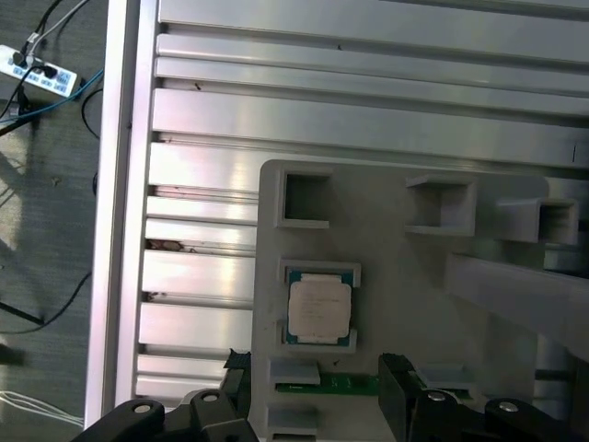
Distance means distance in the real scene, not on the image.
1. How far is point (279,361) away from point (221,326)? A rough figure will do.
0.05 m
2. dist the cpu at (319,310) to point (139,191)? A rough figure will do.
0.16 m
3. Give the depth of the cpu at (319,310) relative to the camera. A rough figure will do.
0.25 m
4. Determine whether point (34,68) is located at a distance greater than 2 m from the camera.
no
